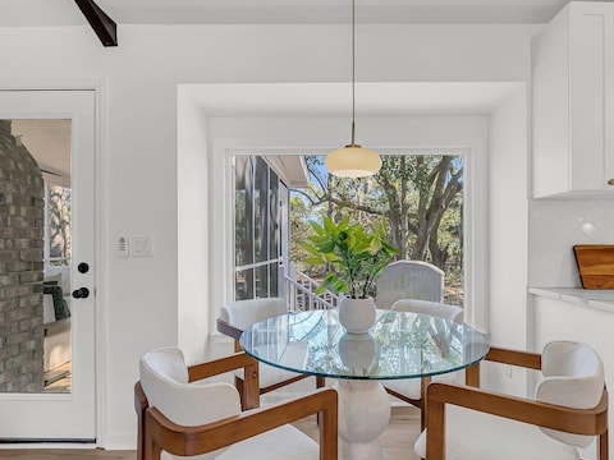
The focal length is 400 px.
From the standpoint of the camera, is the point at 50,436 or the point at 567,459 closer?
the point at 567,459

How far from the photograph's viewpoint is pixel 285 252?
10.1 feet

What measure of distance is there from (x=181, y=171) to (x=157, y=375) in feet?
5.05

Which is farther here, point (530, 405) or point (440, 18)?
point (440, 18)

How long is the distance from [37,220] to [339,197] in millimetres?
1911

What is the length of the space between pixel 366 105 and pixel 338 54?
0.42 m

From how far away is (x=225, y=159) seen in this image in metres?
2.98

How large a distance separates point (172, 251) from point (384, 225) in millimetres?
1306

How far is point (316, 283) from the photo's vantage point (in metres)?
3.14

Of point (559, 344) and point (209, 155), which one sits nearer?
point (559, 344)

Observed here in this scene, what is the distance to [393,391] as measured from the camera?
2.08m

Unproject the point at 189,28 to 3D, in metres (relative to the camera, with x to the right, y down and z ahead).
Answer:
(-0.67, -1.16, 2.44)

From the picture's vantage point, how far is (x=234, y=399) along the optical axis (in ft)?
3.90

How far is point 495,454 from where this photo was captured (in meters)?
1.26

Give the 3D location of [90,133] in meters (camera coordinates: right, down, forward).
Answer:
(-1.26, -0.56, 2.49)

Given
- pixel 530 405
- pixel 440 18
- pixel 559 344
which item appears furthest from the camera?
pixel 440 18

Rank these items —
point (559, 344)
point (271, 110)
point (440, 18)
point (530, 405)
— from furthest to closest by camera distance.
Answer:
point (271, 110), point (440, 18), point (559, 344), point (530, 405)

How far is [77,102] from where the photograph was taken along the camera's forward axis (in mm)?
2508

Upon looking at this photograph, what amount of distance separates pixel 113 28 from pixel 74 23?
0.24 metres

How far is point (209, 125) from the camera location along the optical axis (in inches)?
116

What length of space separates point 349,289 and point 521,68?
1669 mm

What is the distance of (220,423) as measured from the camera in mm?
1145

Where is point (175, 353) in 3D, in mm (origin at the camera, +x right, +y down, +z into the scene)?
(-463, 442, 1460)
